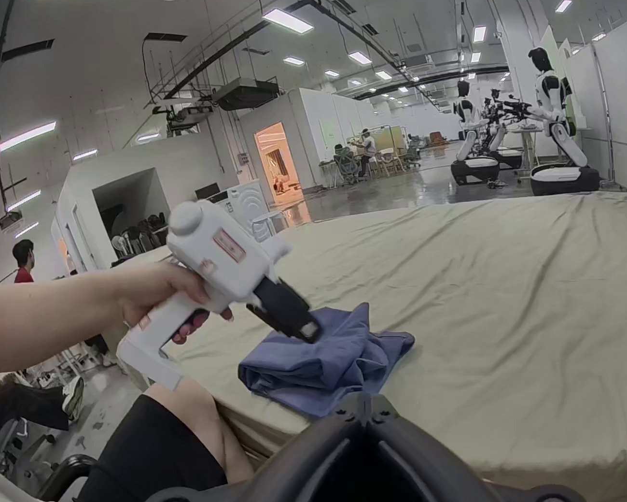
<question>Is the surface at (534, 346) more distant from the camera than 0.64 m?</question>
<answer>no</answer>
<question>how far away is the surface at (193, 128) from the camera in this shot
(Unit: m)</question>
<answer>7.646 m</answer>
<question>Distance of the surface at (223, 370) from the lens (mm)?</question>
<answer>500 mm</answer>
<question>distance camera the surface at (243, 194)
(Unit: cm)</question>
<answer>313.9 cm</answer>
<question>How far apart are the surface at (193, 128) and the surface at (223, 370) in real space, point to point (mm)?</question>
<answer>8962 mm</answer>
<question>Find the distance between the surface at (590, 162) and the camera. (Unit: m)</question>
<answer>2.374 m</answer>
